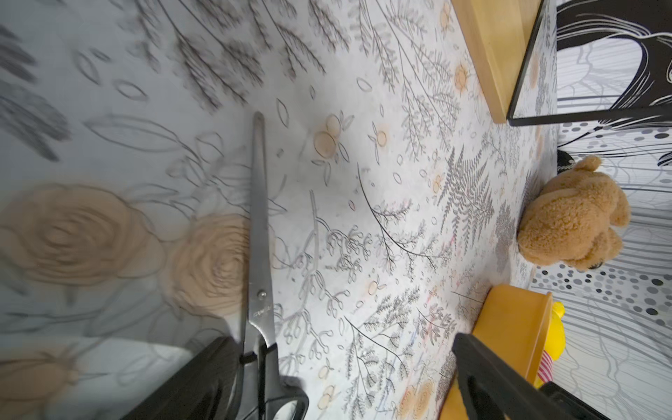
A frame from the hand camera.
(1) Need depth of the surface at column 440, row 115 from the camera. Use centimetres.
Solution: 17.9
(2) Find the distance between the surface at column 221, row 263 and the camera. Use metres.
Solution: 0.090
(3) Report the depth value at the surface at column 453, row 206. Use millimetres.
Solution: 219
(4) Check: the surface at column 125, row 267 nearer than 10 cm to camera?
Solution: Yep
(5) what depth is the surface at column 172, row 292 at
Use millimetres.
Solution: 81
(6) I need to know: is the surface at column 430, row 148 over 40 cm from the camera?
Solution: Nope
